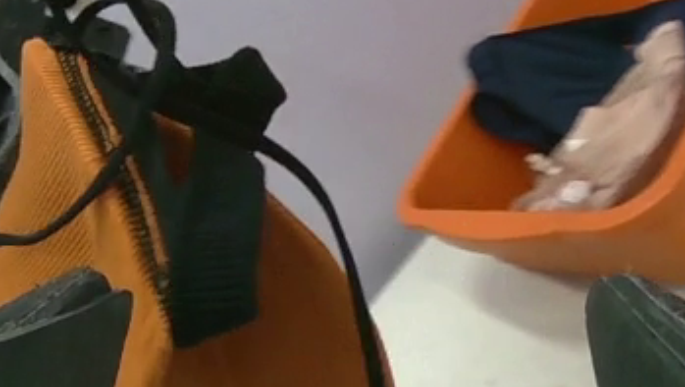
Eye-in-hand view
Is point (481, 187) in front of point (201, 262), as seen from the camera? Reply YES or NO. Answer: NO
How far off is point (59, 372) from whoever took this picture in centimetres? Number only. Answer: 12.2
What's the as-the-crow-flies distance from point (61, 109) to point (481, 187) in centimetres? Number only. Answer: 51.9
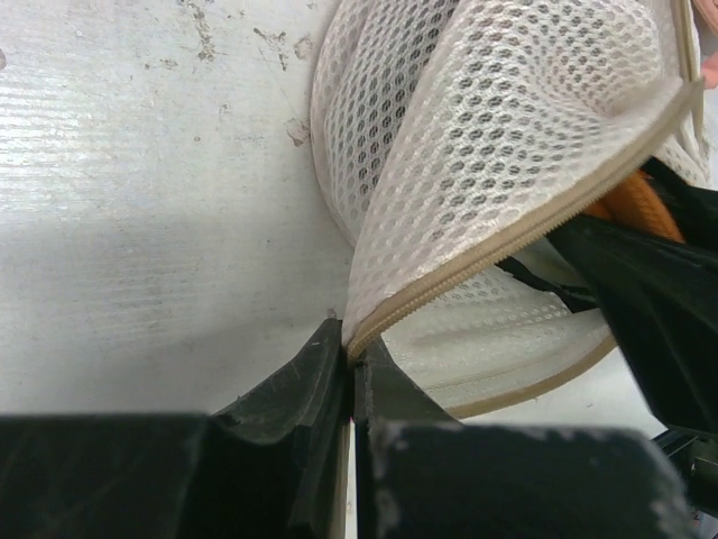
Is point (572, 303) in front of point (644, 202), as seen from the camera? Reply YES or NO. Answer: NO
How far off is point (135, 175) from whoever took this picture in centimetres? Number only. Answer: 16.0
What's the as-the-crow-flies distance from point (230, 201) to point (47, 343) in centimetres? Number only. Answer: 7.4
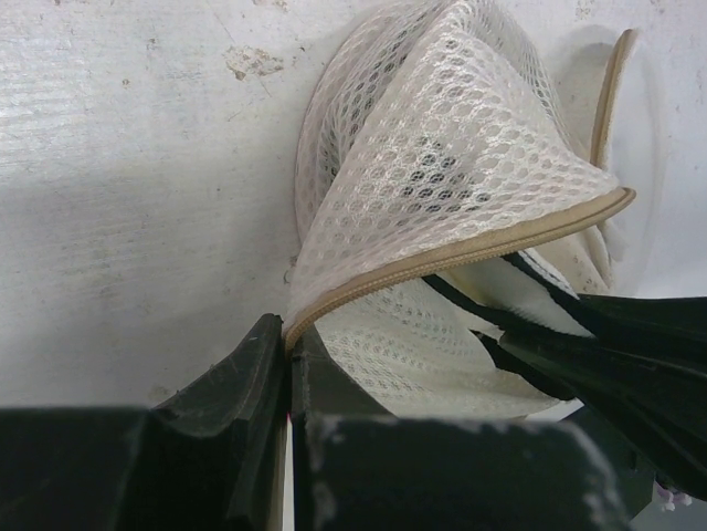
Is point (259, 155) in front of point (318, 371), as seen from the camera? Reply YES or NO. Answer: NO
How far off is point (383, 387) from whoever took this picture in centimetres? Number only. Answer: 16.7
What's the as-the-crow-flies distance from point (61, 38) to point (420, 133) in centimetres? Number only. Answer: 10.6
